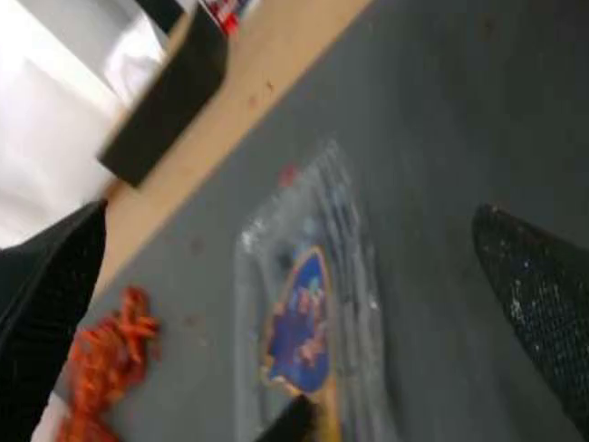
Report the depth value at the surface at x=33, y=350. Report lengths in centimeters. 8.2 cm.
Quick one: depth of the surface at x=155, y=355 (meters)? About 0.428 m.
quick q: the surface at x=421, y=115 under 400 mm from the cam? yes
